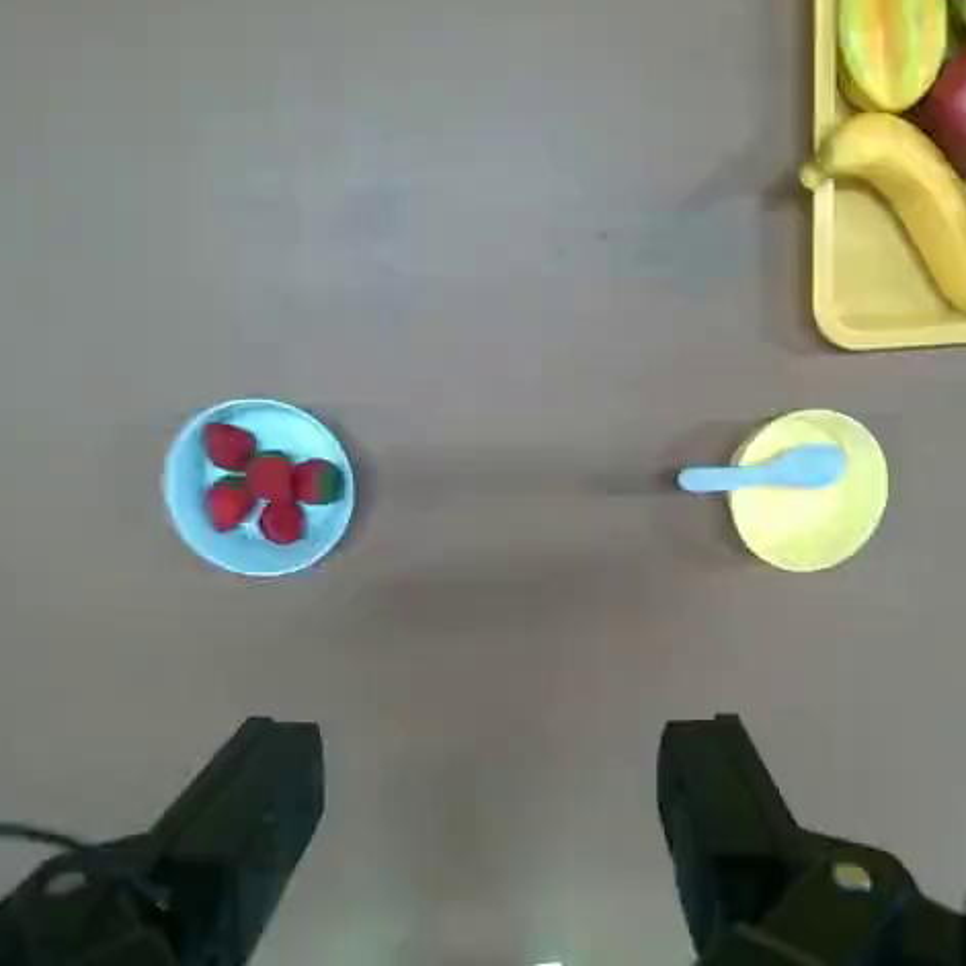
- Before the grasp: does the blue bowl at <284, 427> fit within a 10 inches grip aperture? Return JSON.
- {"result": true}
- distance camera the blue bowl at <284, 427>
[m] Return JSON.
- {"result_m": 0.548}
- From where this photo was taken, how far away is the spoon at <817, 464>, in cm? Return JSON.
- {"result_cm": 58.8}
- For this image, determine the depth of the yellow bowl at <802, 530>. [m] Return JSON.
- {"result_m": 0.602}
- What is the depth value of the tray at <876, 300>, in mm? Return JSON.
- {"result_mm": 591}
